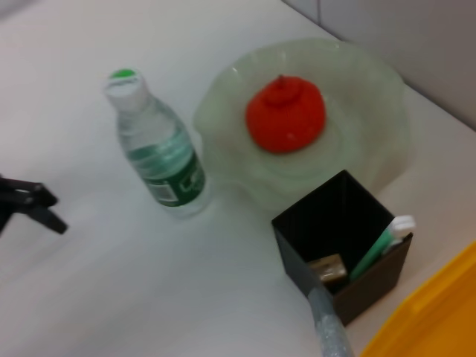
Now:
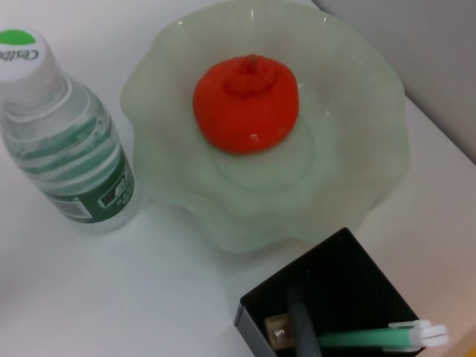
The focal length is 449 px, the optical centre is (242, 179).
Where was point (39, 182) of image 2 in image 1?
[139, 168]
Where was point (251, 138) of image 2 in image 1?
[288, 137]
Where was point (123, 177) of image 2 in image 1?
[196, 169]
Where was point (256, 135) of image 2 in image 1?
[292, 134]
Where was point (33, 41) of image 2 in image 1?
[134, 74]
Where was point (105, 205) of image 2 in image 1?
[185, 189]
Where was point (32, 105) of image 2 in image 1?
[135, 111]
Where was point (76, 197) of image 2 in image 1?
[165, 180]
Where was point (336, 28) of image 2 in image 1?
[347, 50]
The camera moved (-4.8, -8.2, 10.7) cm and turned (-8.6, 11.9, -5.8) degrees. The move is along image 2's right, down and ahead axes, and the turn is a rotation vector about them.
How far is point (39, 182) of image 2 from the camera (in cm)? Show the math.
In image 1: (139, 168)
Lens distortion: small
With the camera's turn undone = (139, 168) rotated by (8.6, -11.9, 5.8) degrees = (37, 80)
Disparity in y = 80 - 182 = -102 px
Pixels from centre = 80 - 179 = -99 px
Depth = (focal length × move down - pixels from centre × move ahead) / disparity = (449 × (-8.2) - (-99) × 10.7) / (-102) = (-3681.8 - (-1059.3)) / (-102) = -2622.5 / (-102) = 25.7 cm
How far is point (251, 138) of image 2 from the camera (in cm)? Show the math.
In image 1: (288, 137)
Lens distortion: small
With the camera's turn undone = (288, 137) rotated by (8.6, -11.9, 5.8) degrees = (202, 68)
Disparity in y = 68 - 138 = -70 px
Pixels from centre = 68 - 179 = -111 px
Depth = (focal length × move down - pixels from centre × move ahead) / disparity = (449 × (-8.2) - (-111) × 10.7) / (-70) = (-3681.8 - (-1187.7)) / (-70) = -2494.1 / (-70) = 35.6 cm
